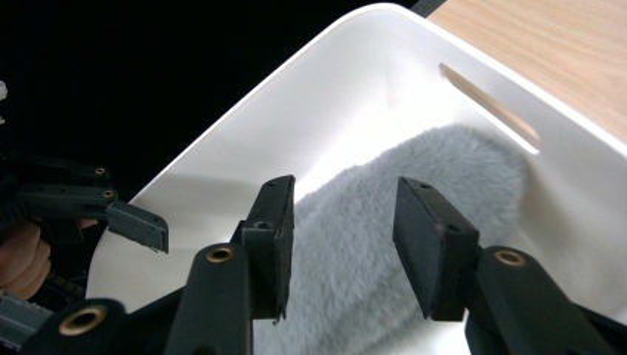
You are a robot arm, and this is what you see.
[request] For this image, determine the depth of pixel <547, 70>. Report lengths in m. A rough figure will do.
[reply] 0.22 m
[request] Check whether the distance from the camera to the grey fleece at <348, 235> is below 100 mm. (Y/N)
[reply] N
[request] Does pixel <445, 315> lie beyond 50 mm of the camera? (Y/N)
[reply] Y
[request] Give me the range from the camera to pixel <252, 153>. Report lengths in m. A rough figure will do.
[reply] 0.25 m
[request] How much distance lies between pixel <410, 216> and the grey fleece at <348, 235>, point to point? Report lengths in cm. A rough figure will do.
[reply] 8 cm
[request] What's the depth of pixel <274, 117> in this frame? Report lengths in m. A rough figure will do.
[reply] 0.24 m
